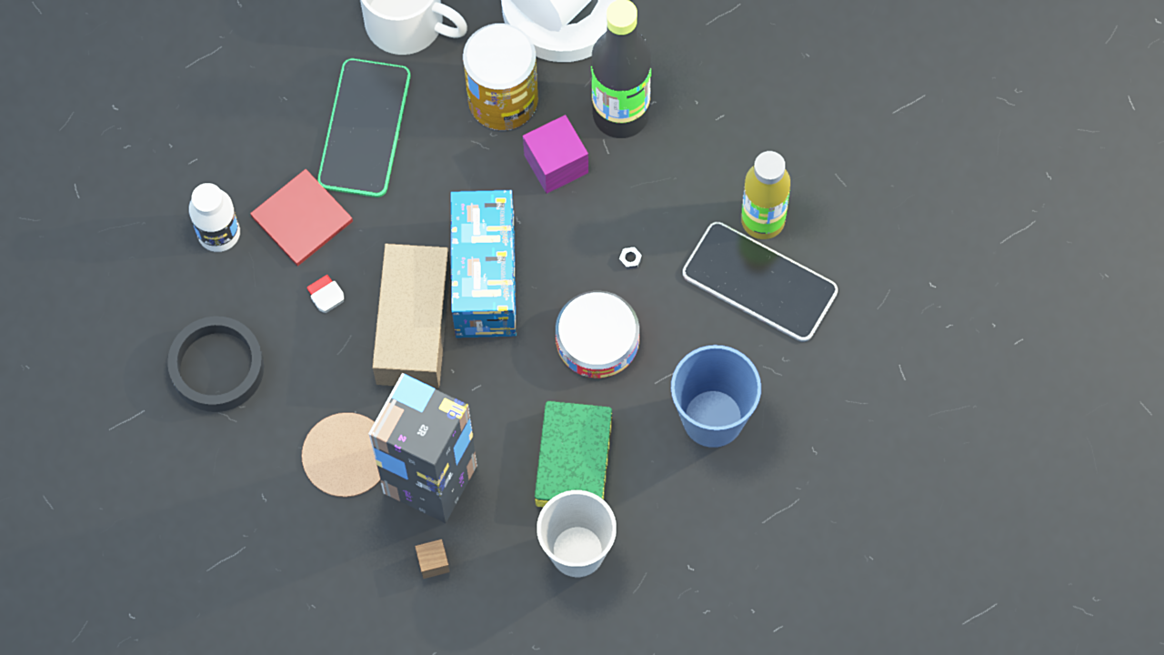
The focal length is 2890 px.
Judge whether pixel <612, 31> lies more than 4 m away from the camera. -> No
Where along the depth axis is the mug @ <408, 24>, counting from the camera in meters? No need to be exact. -> 3.0 m
Please tell me the depth of the box @ <412, 314> as seen from the camera. Use meters. No need to be exact. -> 2.9 m
What's the range from the camera to the cube @ <432, 559> in meters? No need to be exact. -> 2.9 m
Along the viewing direction, how far away is pixel <279, 256> in meters? No need to be exact. -> 3.0 m
Give me the range from the camera to pixel <598, 259>. Use meters. No need to be exact. -> 3.0 m
Tell me the distance between the camera and pixel <398, 69>. Use meters. No need to be exact. -> 3.1 m
Not the pixel distance, the real one: how far is the cube @ <432, 559> from the mug @ <408, 24> in meters? No need to be exact. -> 0.6 m
